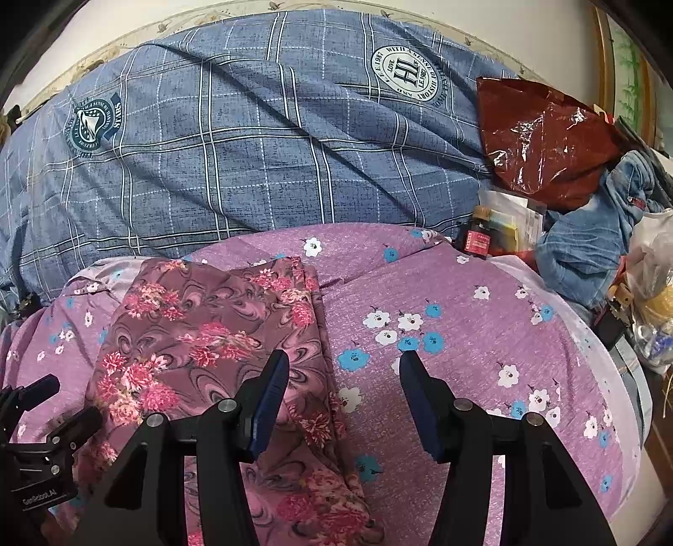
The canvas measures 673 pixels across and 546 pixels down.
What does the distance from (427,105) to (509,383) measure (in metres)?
0.413

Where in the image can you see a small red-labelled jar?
(478,241)

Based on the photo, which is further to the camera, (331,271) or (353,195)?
(353,195)

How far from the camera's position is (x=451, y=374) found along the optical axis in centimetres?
20.0

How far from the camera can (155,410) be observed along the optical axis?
0.120 metres

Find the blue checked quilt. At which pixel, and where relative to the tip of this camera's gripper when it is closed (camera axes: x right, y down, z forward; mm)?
[236, 168], offset (-144, -199, 174)

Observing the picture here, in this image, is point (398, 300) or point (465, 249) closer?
point (398, 300)

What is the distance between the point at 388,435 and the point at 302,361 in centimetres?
8.4

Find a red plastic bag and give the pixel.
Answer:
(542, 138)

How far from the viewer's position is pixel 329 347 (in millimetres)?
229

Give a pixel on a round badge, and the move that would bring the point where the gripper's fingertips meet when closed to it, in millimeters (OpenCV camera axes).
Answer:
(404,74), offset (104, -394, 184)

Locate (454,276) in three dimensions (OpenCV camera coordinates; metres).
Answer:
(0.146, -0.015, 0.315)

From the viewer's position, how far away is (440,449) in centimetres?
6.1

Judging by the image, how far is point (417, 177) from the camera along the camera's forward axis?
36.7cm

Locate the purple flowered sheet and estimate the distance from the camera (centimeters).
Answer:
[462,302], 27.2 centimeters

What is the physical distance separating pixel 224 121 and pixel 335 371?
340mm

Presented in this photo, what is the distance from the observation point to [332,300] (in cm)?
27.1

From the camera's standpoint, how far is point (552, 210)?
0.309 metres

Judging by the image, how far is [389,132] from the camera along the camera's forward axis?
1.053 feet

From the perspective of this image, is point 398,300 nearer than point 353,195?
Yes

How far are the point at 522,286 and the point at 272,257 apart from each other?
0.331 m

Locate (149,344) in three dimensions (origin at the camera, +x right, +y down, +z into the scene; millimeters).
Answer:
(-145, 43, 153)
